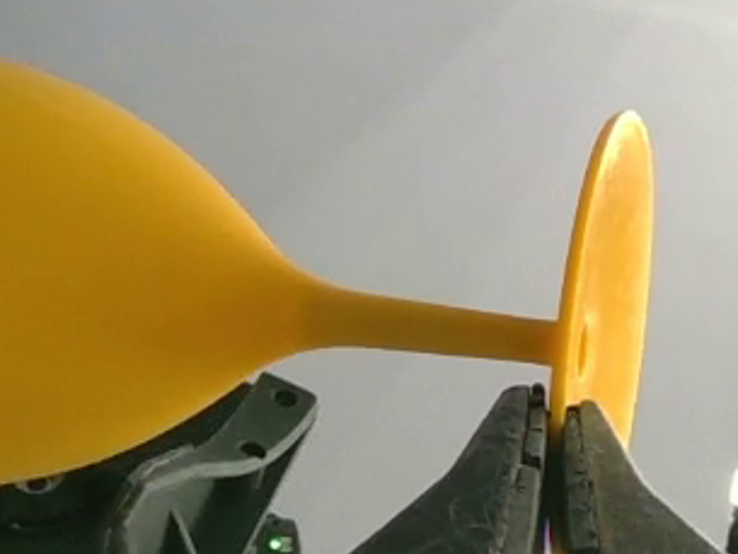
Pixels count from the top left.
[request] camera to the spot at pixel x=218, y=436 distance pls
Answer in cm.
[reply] 31.8 cm
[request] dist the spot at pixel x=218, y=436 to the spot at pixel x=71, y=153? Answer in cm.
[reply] 17.8 cm
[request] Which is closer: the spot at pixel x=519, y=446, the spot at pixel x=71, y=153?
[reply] the spot at pixel x=519, y=446
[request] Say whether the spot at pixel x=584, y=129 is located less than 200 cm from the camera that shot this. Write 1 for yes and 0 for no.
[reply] 1
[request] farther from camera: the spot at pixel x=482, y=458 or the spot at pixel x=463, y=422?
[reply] the spot at pixel x=463, y=422
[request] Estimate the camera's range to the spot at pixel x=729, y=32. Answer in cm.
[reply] 83.2 cm
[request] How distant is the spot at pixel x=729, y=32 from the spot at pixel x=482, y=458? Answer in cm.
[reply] 80.6 cm
